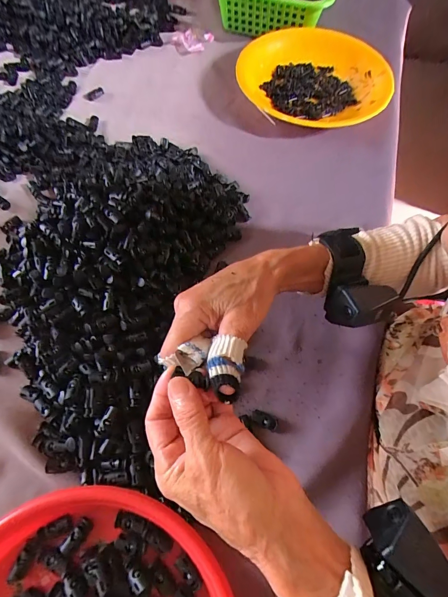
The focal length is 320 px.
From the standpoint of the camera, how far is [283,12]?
0.553 meters

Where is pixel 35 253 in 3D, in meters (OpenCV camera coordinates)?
(-0.214, -0.051, 0.360)

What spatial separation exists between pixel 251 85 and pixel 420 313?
440 mm

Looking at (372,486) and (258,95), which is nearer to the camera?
(372,486)

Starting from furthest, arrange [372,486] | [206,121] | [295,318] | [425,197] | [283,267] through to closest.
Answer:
1. [425,197]
2. [206,121]
3. [295,318]
4. [372,486]
5. [283,267]

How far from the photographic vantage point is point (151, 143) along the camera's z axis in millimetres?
466

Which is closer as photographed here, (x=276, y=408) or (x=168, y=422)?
(x=168, y=422)

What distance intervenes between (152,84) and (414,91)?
58.06 inches

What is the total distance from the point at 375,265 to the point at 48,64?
2.082 ft

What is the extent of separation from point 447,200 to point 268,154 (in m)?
1.974

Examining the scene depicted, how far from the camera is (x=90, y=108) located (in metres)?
0.507

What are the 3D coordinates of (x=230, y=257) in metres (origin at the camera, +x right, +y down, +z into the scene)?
(0.009, -0.052, 0.408)

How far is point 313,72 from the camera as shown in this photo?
558 mm

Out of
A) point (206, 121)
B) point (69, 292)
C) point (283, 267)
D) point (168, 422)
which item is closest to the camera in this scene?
point (168, 422)

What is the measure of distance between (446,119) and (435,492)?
1975mm

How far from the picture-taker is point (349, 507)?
0.977ft

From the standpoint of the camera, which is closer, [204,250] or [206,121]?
[204,250]

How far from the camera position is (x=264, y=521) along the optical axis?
0.575ft

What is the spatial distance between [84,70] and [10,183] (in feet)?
0.861

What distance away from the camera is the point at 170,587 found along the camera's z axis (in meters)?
0.261

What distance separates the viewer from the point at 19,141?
0.444 m

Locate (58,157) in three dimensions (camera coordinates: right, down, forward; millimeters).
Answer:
(-234, -200, 449)

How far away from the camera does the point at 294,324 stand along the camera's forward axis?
14.69 inches
